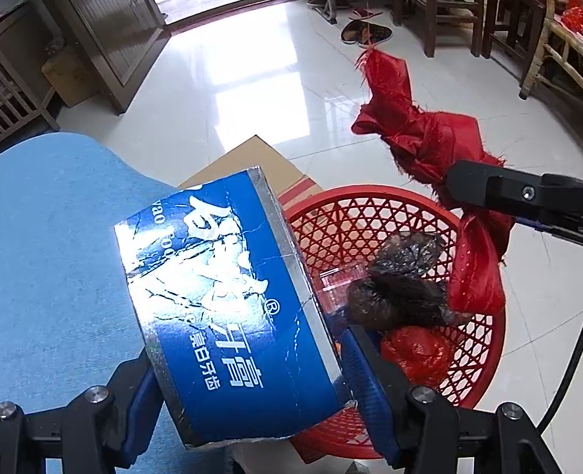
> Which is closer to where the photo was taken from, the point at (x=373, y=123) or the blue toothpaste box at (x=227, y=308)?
the blue toothpaste box at (x=227, y=308)
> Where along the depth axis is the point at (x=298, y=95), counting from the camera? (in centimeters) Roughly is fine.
128cm
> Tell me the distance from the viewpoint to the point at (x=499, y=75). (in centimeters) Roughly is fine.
121cm
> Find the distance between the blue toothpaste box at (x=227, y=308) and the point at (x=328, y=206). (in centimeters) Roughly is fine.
24cm
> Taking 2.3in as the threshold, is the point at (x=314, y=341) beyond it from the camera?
yes
